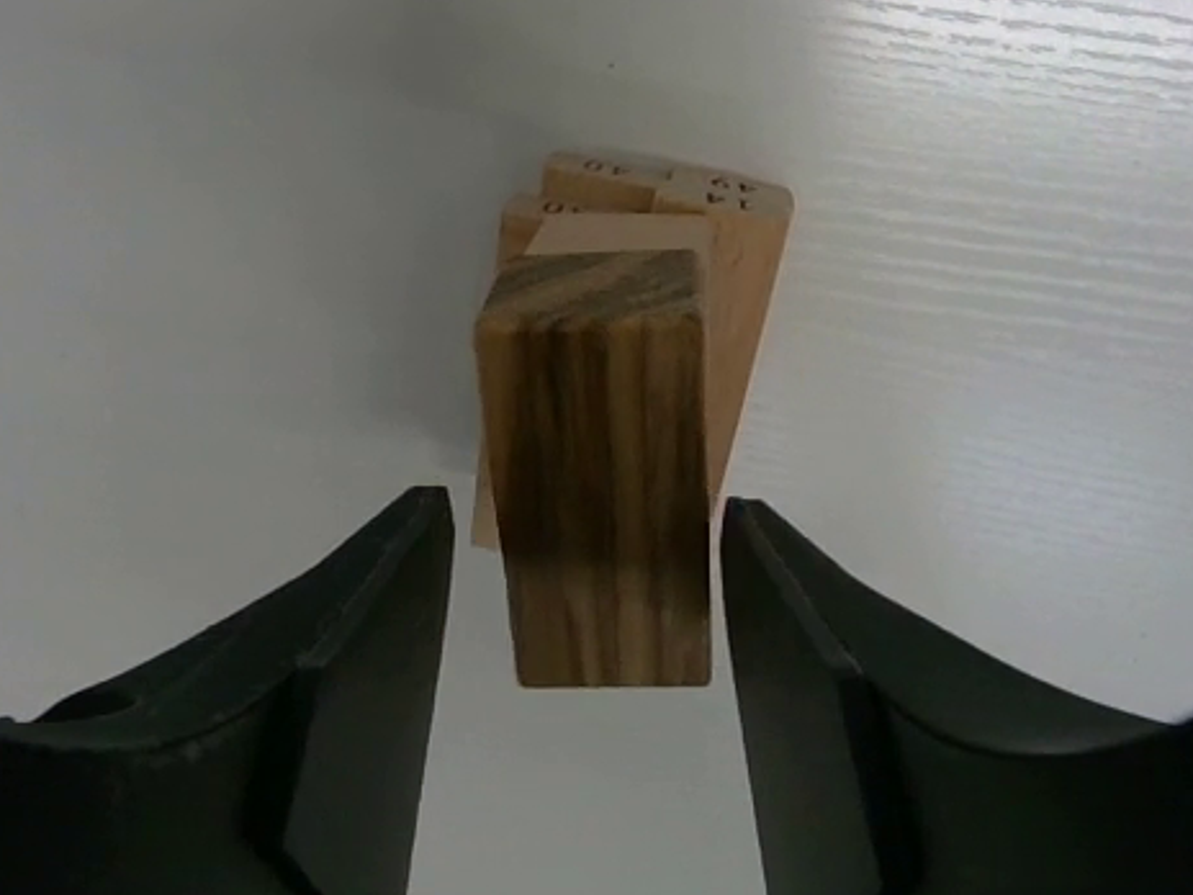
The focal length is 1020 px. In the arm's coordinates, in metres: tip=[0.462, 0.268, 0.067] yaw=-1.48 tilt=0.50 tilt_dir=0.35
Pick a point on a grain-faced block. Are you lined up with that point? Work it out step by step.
Grain-faced block: at (587, 338)
Where the gripper would land: (578, 511)
Gap right in the image ≈ 0.003 m
Gap up in the image ≈ 0.031 m
Image right, in the arm's axes = (cos(yaw), sin(yaw)) = (cos(-1.48), sin(-1.48)) = (0.091, -0.996)
Image up, in the arm's axes = (-sin(yaw), cos(yaw)) = (0.996, 0.091)
Move = gap right * image right + gap up * image up = 0.003 * (0.091, -0.996) + 0.031 * (0.996, 0.091) = (0.031, 0.000) m
New position = tip + move = (0.462, 0.268) + (0.031, 0.000) = (0.493, 0.268) m
Distance to move = sqrt(0.031^2 + 0.000^2) = 0.031 m
Lined up (within 0.02 m)? 0.031 >= 0.02, so no
